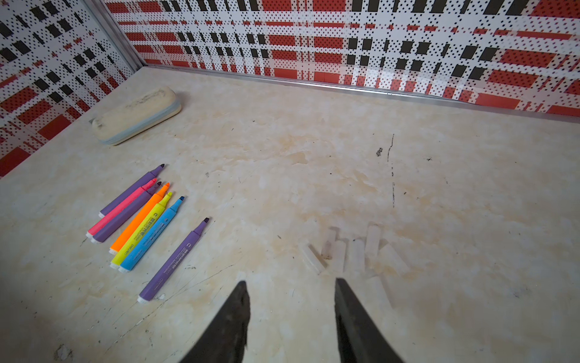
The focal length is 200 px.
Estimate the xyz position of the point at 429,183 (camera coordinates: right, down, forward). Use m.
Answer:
(0.217, 0.008, 0.320)

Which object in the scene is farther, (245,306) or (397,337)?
(397,337)

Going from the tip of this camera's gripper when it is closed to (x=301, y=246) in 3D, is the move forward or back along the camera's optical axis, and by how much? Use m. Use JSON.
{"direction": "forward", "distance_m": 0.192}

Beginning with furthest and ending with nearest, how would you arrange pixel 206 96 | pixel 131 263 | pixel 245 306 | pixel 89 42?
pixel 89 42, pixel 206 96, pixel 131 263, pixel 245 306

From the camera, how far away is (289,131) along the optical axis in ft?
1.365

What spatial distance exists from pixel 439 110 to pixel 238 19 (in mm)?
491

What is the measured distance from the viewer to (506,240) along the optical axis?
26.4 cm

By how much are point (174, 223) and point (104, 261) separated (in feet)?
0.355

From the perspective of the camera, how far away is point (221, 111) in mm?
476

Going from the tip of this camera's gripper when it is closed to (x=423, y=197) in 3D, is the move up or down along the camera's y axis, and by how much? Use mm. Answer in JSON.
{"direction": "up", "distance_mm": 23}

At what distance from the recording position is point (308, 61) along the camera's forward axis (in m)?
0.517

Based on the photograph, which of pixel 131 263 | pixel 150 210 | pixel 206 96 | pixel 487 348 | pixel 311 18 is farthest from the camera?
pixel 206 96

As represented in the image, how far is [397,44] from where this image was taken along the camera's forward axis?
42.1cm

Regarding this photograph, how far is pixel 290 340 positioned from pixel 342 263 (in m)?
0.103

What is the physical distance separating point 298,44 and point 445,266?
1.650 ft

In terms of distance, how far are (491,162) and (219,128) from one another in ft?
1.644

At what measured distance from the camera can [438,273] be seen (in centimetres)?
25.2

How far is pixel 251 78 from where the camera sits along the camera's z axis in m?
0.549

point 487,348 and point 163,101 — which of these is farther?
point 163,101

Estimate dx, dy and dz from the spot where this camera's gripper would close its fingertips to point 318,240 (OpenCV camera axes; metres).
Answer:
(0.037, 0.032, 0.195)

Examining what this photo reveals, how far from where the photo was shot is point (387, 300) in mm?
242

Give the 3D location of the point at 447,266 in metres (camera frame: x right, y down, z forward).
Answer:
(0.195, 0.103, 0.254)

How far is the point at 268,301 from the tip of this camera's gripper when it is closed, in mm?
187

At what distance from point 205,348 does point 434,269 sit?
0.288 m

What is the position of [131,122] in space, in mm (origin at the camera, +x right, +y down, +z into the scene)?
(-342, -111, 430)

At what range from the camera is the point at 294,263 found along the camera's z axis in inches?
10.87

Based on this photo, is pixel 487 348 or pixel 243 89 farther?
pixel 243 89
